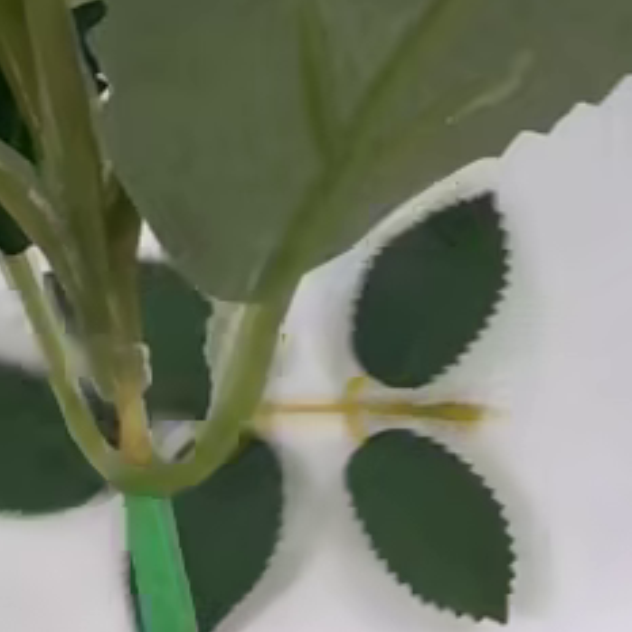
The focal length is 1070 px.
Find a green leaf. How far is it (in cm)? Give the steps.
Position in the image: (427, 519)
Edge pixels: (372, 440), (504, 616)
Size in the image = sqrt((504 - 372)^2 + (616 - 440)^2) = 220 px
Real size ≈ 4.5 cm
Distance = focal length * real size / size in the image = 1070 * 4.5 / 220 = 21.9 cm
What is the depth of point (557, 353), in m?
0.23
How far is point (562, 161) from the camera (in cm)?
22.4
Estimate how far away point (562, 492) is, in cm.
22.6
